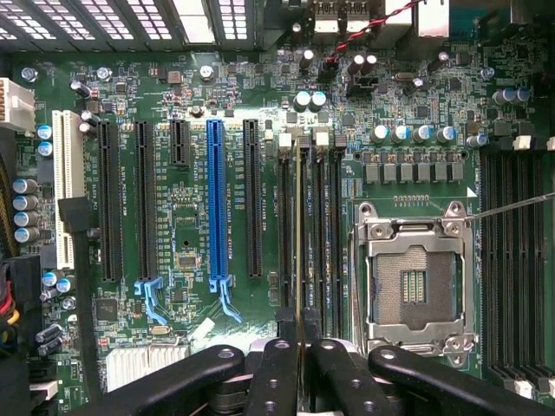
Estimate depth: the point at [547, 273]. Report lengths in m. 0.211 metres
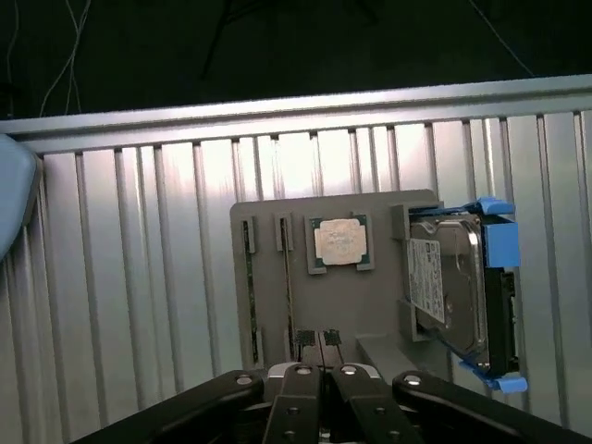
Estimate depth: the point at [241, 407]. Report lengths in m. 0.095 metres
